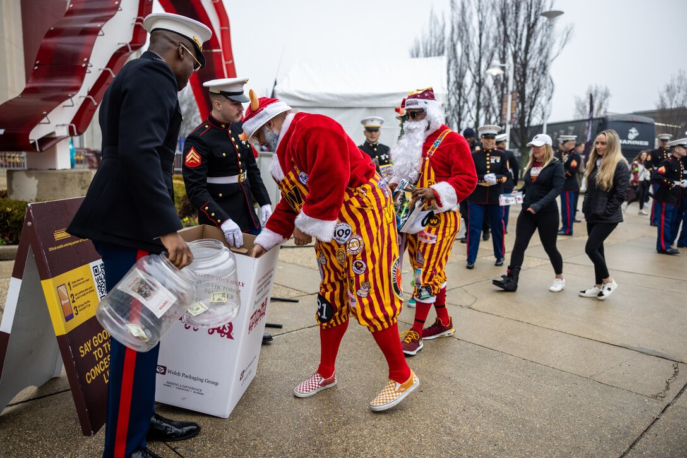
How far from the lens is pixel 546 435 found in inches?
104

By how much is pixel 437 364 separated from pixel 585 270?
4.37 metres

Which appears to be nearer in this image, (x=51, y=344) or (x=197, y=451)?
(x=197, y=451)

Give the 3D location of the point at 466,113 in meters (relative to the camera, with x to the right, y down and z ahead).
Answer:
(6.36, -5.97, 25.39)

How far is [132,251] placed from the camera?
2.03 metres

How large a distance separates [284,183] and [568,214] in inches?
343

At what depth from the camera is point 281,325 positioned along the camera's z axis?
4.17m

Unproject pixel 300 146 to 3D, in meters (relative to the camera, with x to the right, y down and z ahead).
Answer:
(-0.23, -0.43, 2.55)

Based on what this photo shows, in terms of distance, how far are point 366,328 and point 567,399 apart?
1.69 metres

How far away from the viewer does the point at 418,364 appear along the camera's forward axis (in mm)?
3537

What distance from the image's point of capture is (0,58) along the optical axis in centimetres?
1148

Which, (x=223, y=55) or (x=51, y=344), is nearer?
(x=51, y=344)

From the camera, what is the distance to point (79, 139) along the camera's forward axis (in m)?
28.6

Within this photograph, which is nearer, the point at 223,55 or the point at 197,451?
the point at 197,451

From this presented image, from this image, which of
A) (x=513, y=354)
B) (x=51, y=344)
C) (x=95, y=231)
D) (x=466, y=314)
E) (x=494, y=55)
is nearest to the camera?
(x=95, y=231)

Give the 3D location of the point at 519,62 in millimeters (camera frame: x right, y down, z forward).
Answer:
(7948, -7493, 22078)

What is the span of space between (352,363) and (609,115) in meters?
23.1

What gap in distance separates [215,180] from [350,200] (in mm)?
1330

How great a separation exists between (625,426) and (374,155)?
5.80 meters

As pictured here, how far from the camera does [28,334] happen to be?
2619 mm

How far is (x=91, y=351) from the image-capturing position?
8.41 feet

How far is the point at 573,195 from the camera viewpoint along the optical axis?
404 inches

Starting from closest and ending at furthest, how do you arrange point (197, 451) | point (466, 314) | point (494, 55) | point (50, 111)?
point (197, 451), point (466, 314), point (50, 111), point (494, 55)
